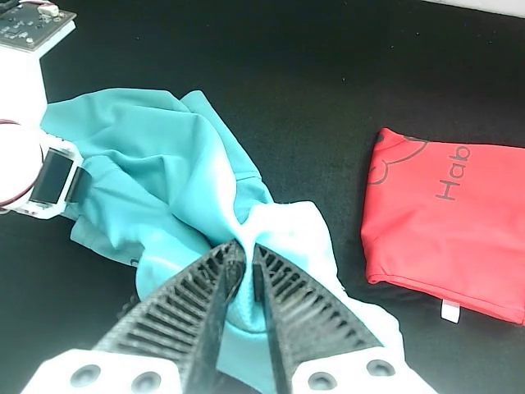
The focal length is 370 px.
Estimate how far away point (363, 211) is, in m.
0.320
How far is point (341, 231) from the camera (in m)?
0.327
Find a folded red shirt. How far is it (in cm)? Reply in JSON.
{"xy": [447, 226], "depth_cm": 30.0}
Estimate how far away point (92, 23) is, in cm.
37.2
